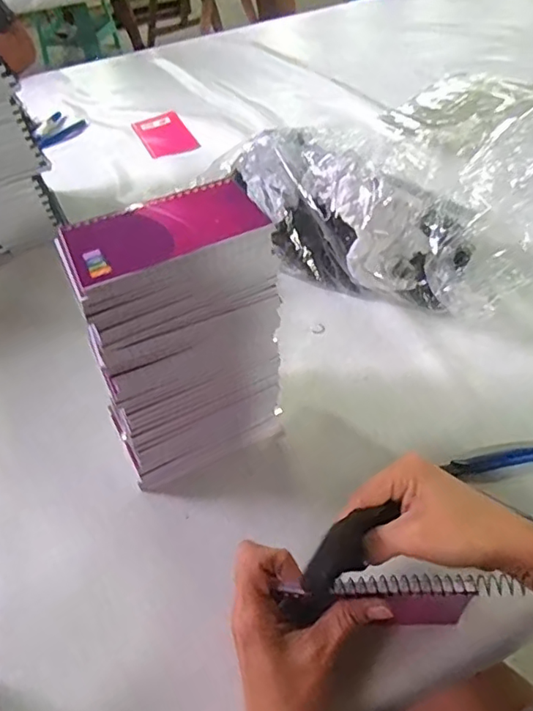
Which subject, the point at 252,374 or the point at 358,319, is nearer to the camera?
the point at 252,374

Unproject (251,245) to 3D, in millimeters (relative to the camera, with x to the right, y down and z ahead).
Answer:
(-10, -73, 368)

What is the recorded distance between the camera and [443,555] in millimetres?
332

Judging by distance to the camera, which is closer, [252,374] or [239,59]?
[252,374]

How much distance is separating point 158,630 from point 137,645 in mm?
17

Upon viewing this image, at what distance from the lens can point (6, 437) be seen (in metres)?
0.52

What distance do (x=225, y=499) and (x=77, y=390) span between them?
19.4cm

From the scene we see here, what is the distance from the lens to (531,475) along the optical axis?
45.5 centimetres

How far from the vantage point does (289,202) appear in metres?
0.62

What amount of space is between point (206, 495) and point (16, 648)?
17.4cm

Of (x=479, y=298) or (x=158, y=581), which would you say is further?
(x=479, y=298)

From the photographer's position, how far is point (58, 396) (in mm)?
550

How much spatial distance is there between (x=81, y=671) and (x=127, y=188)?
0.66 metres

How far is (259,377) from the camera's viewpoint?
455mm

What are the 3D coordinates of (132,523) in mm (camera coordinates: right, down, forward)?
(-110, 138, 455)

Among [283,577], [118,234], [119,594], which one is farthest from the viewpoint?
[119,594]

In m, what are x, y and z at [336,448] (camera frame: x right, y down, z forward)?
(0.062, 0.083, 0.494)

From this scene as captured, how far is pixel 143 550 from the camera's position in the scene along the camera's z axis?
0.44 m

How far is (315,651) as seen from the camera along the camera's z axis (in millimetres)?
323

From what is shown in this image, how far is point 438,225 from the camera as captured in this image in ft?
1.61

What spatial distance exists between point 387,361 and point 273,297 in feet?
0.65

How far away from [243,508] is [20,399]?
0.848 ft

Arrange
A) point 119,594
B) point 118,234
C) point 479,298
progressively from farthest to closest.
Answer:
1. point 479,298
2. point 119,594
3. point 118,234
